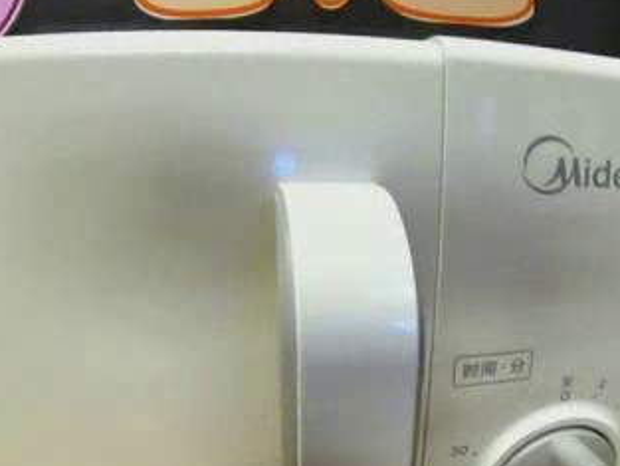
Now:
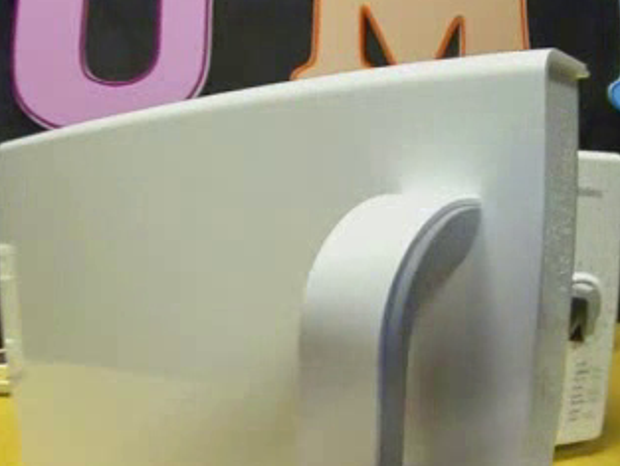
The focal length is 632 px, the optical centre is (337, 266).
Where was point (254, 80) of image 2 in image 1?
[83, 3]
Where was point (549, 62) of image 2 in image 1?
moved
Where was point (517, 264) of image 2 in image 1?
moved
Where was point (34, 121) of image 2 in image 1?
out of view
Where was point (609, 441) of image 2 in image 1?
out of view
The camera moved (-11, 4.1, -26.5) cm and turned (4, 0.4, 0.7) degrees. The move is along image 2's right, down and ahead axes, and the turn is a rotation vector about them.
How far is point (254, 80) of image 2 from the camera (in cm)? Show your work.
Match in image 1: (83, 3)
Lens distortion: too large to triangulate
Depth by eye ~ 73.5 cm
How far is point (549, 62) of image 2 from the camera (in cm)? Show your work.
Match in image 1: it moved, so can't triangulate
Depth by eye ~ 11.3 cm
